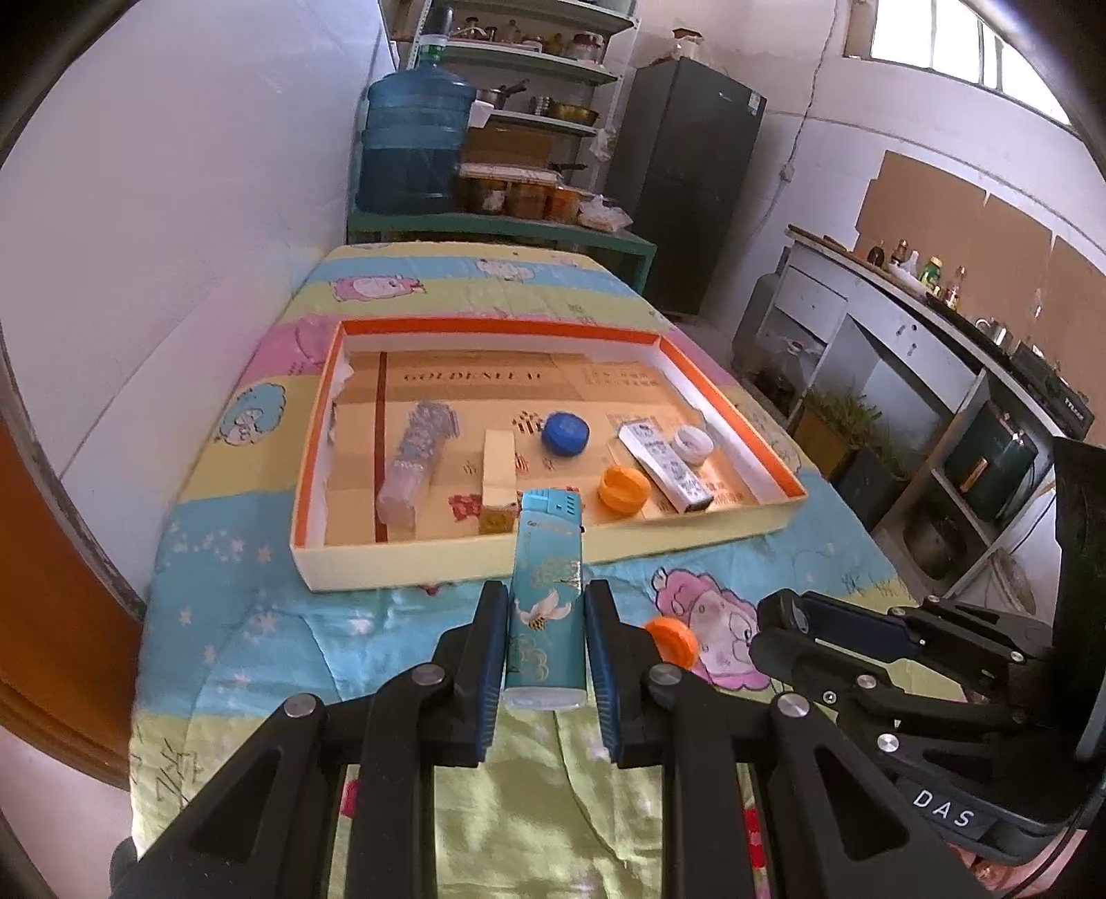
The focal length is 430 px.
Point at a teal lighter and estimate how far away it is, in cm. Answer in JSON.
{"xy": [547, 591], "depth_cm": 11.6}
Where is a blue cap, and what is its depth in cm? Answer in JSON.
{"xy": [566, 432], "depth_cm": 26.4}
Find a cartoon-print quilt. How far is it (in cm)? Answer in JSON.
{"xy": [236, 638], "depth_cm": 14.0}
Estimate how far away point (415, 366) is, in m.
0.317
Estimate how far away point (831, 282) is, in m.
1.042
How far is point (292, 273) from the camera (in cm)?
41.7
